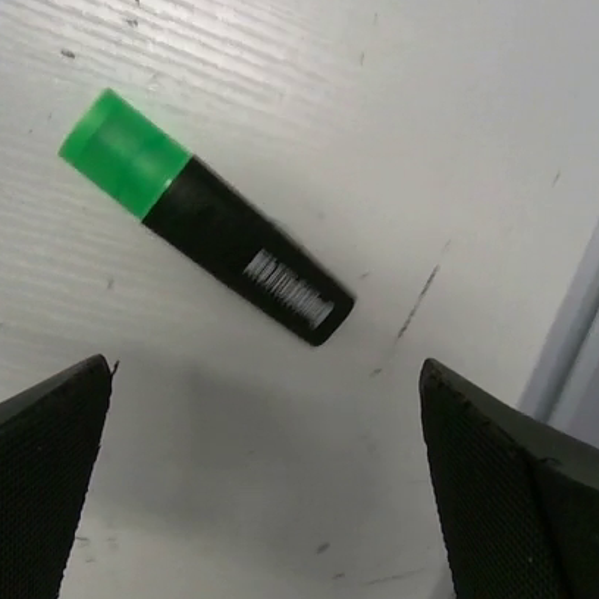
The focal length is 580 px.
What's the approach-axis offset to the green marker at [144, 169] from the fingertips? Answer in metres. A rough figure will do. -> Around 0.06 metres.
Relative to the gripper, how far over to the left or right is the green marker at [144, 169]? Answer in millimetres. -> Left by 37 millimetres.
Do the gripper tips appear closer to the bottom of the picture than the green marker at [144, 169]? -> Yes.
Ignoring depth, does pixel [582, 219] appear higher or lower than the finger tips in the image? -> Higher.
